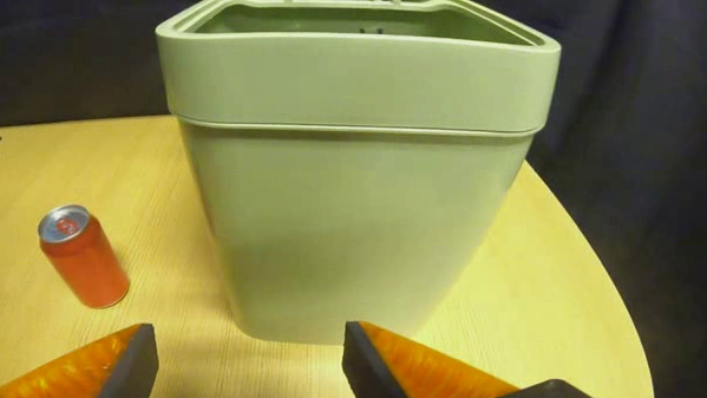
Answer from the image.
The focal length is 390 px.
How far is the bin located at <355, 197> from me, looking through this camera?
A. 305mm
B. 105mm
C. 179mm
C
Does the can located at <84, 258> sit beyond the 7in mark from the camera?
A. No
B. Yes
B
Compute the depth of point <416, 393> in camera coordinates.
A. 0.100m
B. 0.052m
A
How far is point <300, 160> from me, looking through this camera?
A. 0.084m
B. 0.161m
B
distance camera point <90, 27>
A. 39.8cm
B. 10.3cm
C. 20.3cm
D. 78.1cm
A
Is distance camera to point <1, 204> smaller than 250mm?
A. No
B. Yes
A
